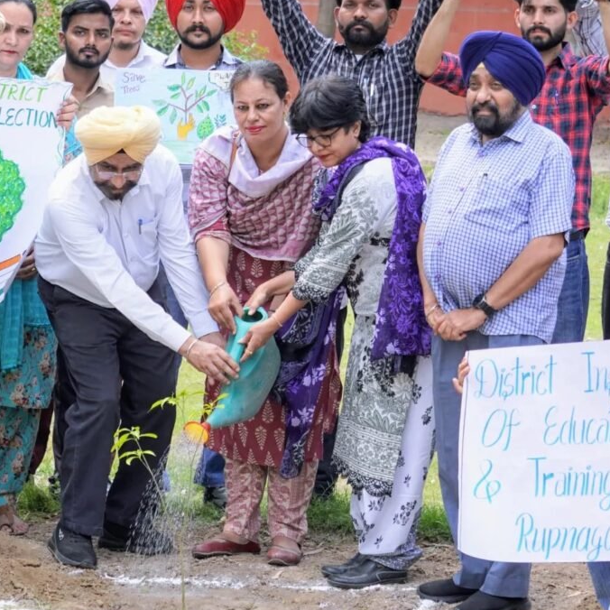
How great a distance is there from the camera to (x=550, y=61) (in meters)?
12.7

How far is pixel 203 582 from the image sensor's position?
12149 millimetres

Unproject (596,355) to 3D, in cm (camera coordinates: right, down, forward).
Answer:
(93, 16, 979)

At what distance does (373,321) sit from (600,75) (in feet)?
5.01

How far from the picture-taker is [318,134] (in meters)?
11.6

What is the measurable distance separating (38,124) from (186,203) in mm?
867

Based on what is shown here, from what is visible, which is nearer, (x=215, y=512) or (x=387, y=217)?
(x=387, y=217)

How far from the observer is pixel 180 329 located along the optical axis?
1208 cm

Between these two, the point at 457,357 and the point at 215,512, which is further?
the point at 215,512

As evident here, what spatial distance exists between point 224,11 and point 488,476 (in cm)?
450

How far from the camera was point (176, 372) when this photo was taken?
13031 mm

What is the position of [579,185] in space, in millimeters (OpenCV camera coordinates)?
(1138, -495, 12656)

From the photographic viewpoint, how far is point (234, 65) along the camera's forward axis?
556 inches

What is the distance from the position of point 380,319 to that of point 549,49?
168cm

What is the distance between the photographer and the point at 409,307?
38.0 ft

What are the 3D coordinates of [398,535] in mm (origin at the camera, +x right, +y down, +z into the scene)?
(366, 904, 12020)

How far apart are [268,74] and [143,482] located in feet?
6.71

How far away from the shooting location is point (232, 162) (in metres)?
12.4

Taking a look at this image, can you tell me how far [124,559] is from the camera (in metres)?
12.8

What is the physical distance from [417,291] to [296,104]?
85 centimetres
